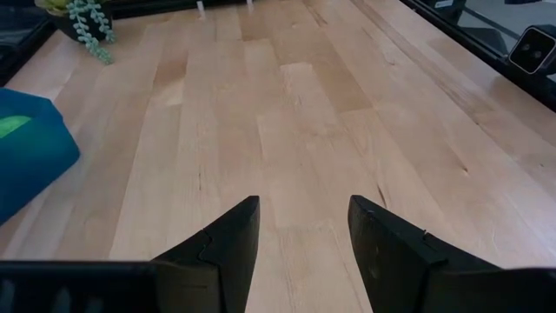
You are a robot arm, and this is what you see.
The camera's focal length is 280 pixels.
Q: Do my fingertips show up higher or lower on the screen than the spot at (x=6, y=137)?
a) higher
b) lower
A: b
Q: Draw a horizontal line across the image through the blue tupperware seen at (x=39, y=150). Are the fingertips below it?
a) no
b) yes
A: b
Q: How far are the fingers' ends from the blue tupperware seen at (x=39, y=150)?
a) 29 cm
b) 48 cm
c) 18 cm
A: a
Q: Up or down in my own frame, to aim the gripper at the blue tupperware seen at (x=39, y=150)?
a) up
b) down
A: b
